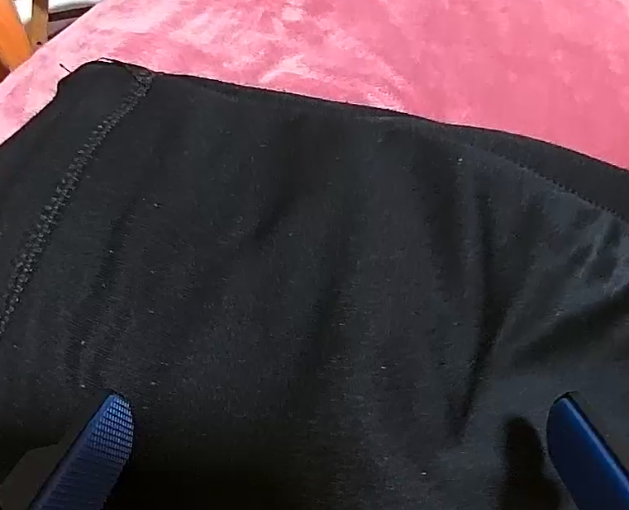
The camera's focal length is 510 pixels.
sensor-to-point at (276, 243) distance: 140 mm
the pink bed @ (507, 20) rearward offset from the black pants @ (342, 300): 162 mm
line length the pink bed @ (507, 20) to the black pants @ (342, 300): 263 mm
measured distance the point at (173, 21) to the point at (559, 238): 209 mm
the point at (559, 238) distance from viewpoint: 161 mm
